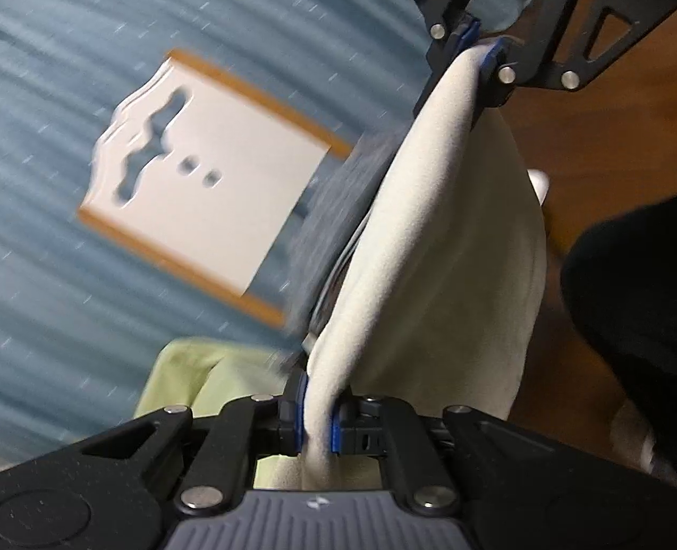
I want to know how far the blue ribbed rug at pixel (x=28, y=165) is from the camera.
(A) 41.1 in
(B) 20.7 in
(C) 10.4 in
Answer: A
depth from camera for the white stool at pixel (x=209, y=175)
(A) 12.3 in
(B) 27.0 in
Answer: B
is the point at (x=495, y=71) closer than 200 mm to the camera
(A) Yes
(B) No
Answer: A
